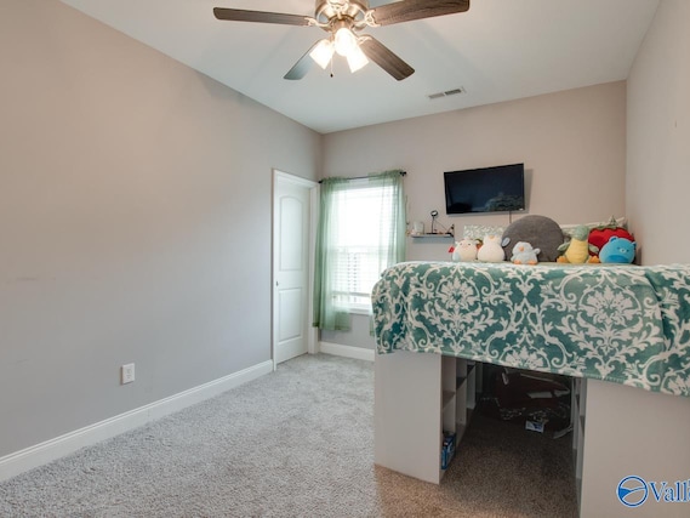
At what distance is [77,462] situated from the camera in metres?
1.96

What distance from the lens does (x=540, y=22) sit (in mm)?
2140

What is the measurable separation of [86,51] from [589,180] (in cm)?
386

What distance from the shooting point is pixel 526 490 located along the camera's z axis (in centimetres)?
170

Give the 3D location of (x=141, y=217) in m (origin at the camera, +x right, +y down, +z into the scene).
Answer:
(-1.45, -0.29, 2.43)

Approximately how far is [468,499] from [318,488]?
74 centimetres

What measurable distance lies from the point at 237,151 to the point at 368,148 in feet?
5.00

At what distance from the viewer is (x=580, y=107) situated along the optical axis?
2944 mm

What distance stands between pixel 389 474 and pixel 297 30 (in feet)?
9.02

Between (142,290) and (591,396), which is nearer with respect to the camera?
(591,396)

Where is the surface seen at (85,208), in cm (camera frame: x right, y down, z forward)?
(-163, -32, 214)

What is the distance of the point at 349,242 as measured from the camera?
4.02 meters

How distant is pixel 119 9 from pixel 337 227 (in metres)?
2.63

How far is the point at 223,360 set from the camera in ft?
9.92

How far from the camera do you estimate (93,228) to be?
2.18 m

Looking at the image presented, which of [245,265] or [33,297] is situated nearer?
[33,297]

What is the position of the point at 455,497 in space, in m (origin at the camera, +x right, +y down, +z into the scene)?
(0.54, 1.16, 1.65)

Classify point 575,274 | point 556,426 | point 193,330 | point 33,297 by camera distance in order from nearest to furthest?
point 575,274 → point 33,297 → point 556,426 → point 193,330

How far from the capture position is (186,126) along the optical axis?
8.88ft

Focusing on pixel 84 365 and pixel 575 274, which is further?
pixel 84 365

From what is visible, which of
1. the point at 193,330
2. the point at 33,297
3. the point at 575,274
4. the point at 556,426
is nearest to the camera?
the point at 575,274

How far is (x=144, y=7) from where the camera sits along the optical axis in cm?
206

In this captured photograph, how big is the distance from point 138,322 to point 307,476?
157cm
